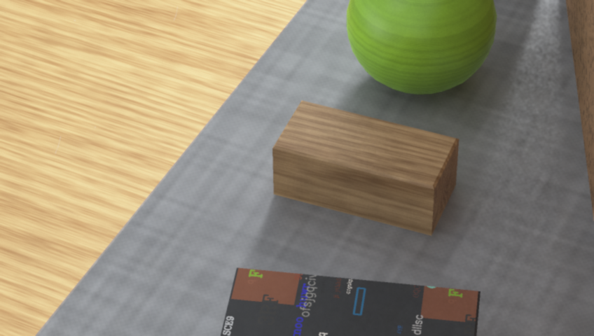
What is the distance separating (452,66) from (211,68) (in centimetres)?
121.7

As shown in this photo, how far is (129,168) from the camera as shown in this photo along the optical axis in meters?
1.78

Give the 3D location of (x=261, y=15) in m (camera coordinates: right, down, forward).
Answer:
(-0.041, -0.175, 1.970)

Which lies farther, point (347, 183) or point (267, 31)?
point (267, 31)

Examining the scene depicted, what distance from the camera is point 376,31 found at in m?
0.69

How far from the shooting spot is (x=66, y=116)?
184.0 centimetres

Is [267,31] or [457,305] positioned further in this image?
[267,31]

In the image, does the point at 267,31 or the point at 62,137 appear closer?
the point at 62,137

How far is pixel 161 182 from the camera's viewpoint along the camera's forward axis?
68.5 centimetres

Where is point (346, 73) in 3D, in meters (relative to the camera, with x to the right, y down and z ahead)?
(0.021, -0.040, 0.735)

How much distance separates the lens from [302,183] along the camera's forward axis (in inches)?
26.30

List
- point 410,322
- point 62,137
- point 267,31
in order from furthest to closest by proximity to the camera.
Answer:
point 267,31 → point 62,137 → point 410,322

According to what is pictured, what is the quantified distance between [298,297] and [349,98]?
0.15 metres

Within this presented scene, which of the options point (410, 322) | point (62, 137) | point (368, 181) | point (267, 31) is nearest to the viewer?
point (410, 322)

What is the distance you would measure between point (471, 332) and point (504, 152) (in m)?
0.14

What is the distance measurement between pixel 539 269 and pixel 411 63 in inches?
4.03

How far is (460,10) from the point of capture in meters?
0.69

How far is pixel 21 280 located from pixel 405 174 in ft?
3.48

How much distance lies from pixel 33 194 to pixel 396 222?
3.708 ft

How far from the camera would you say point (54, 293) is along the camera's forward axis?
1646mm

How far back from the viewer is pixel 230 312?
0.59 metres

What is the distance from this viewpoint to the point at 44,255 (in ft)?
5.53

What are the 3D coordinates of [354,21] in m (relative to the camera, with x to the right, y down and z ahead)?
(0.024, -0.060, 0.702)
